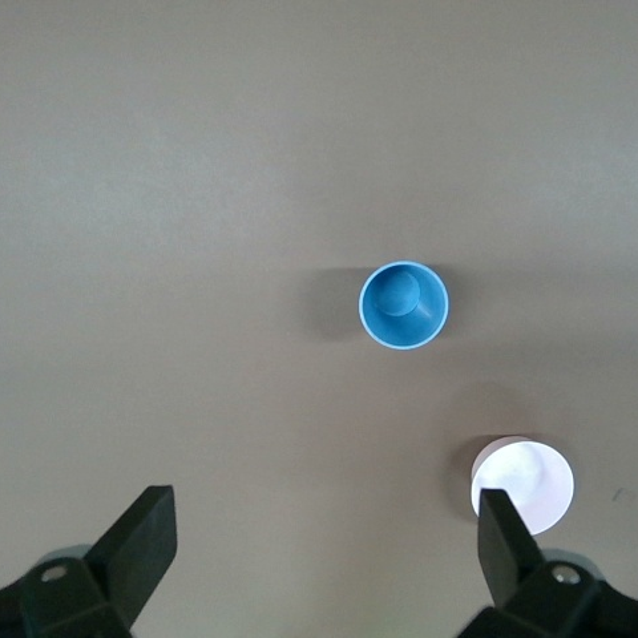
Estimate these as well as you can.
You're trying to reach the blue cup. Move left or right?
In this image, the blue cup sits on the gripper's right.
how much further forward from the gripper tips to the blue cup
The along-axis distance from the fingertips to the blue cup works out to 41.8 centimetres.
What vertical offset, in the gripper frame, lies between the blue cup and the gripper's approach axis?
Aligning the fingers with the blue cup, as seen in the wrist camera, takes a vertical move of 5.8 centimetres up.
